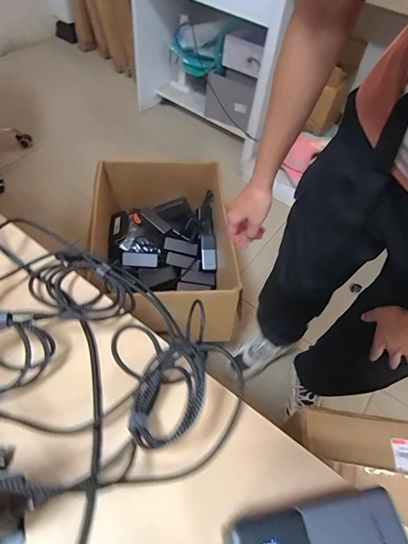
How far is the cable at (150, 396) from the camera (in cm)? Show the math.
Opposite edges: (191, 341), (146, 449)
Physical size: about 10.1 cm
Size in the image = sqrt((191 - 146)^2 + (449 - 341)^2) = 117 px
Focal length: about 350 px
Distance from the camera = focal length * physical size / size in the image = 350 * 10.1 / 117 = 30.2 cm
